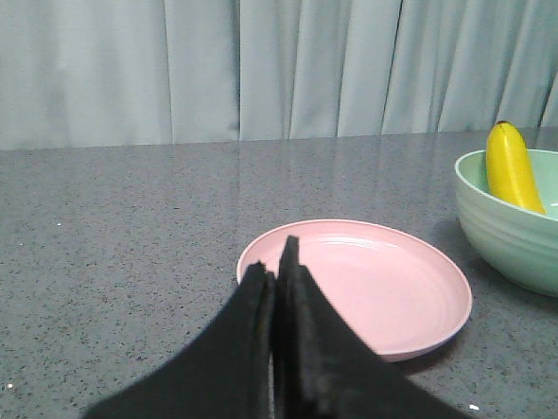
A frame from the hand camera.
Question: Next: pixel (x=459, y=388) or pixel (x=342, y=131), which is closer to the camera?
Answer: pixel (x=459, y=388)

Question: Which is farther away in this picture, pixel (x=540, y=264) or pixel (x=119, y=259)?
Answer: pixel (x=119, y=259)

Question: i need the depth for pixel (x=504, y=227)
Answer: 38.2 cm

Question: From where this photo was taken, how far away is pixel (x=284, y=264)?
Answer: 12.4 cm

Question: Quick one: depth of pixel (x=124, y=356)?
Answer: 34.3 cm

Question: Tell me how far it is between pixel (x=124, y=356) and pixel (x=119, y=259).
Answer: 13.7 cm

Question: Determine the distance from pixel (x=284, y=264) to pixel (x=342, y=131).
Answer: 79.0 cm

